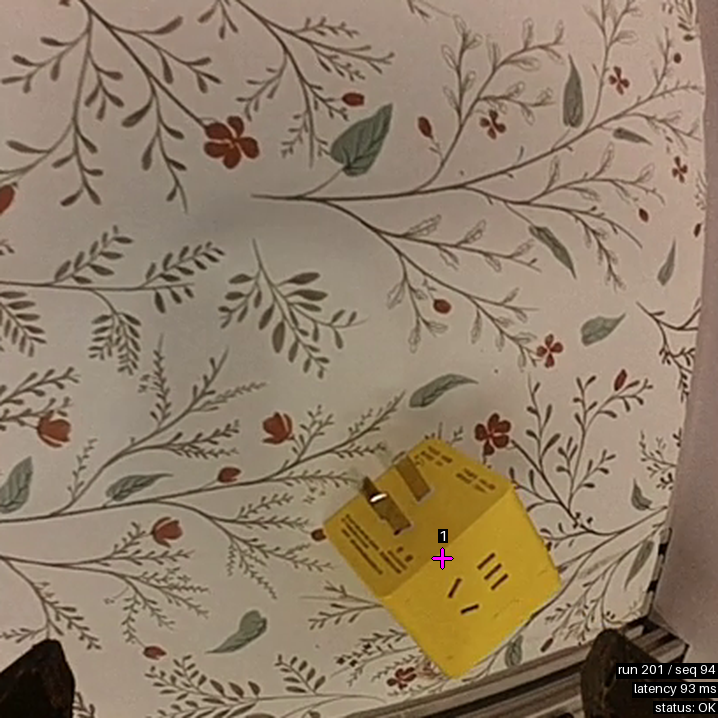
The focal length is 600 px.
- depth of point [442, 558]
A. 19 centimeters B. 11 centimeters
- A
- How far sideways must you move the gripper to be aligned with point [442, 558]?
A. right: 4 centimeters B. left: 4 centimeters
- A
